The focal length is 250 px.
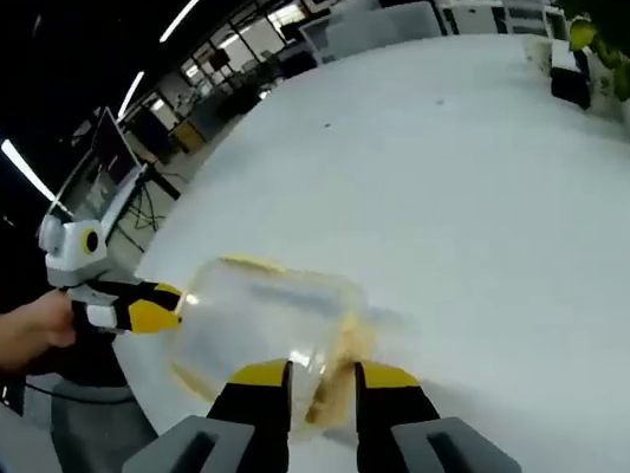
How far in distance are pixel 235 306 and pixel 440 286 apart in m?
0.162

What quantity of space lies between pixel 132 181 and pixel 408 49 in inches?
37.16

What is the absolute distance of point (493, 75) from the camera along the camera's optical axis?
0.311 metres

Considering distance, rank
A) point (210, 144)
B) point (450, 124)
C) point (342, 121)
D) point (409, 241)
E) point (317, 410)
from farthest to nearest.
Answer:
point (210, 144) > point (342, 121) > point (450, 124) > point (409, 241) > point (317, 410)

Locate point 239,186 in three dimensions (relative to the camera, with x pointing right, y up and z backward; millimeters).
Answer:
(-150, 101, -477)

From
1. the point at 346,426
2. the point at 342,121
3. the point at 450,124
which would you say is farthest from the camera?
the point at 342,121

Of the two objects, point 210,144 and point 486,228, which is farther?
point 210,144

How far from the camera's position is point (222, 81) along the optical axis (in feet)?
14.340

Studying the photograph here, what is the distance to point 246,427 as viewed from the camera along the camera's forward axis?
0.052 m

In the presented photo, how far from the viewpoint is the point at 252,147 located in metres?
0.586

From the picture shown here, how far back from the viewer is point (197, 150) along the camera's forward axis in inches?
177.32

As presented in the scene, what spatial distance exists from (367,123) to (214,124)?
16.721ft

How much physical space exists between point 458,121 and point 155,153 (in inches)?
231.80

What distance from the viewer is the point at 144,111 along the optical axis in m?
4.158

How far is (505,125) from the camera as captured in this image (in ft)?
0.769

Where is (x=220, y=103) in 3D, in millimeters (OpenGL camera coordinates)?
(-1985, 2827, -4485)

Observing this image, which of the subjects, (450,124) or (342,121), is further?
(342,121)

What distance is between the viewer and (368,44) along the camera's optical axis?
0.747m

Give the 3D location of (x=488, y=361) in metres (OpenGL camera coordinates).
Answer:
(0.121, -0.084, -0.127)

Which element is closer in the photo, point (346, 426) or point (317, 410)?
point (317, 410)

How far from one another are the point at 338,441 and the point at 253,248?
25.2 cm

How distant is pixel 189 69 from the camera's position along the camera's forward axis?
4293mm

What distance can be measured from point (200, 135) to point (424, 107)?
16.539 ft
